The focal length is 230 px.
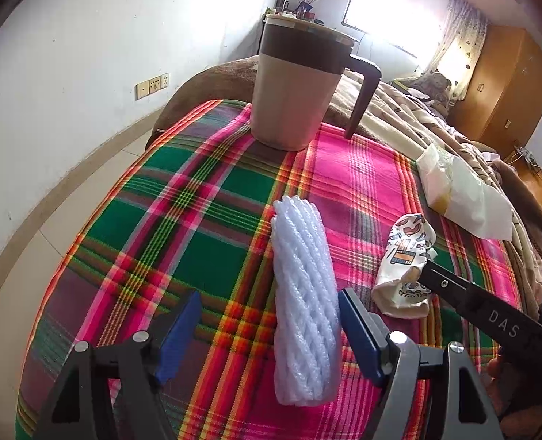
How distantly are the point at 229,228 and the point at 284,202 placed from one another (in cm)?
4.2

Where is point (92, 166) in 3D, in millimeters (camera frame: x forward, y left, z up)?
(800, 844, 269)

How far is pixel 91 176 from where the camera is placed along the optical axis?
801 millimetres

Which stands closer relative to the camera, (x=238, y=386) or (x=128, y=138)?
(x=238, y=386)

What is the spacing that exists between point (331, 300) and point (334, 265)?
0.049 metres

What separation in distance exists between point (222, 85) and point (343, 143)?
315mm

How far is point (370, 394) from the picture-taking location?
0.094m

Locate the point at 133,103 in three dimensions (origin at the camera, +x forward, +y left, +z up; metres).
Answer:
(0.874, 0.688, 0.603)

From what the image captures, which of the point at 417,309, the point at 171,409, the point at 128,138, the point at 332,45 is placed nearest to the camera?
the point at 171,409

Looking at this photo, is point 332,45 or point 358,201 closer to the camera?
point 332,45

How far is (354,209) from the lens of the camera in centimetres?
18.8

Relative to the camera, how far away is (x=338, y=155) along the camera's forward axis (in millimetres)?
240

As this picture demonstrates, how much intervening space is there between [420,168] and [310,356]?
29.7 cm

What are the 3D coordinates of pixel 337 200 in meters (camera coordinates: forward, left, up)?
(0.188, -0.057, 0.017)

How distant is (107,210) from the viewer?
0.133 meters

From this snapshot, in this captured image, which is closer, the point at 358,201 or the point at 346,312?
the point at 346,312

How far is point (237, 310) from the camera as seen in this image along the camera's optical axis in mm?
116

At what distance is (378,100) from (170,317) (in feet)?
2.965

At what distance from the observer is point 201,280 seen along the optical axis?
0.122 metres

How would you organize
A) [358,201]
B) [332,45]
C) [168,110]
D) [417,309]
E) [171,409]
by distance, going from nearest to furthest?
1. [171,409]
2. [417,309]
3. [332,45]
4. [358,201]
5. [168,110]

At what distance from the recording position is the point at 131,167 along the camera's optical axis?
168 mm

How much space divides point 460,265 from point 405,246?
4.88 inches

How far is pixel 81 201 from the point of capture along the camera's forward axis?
713 mm
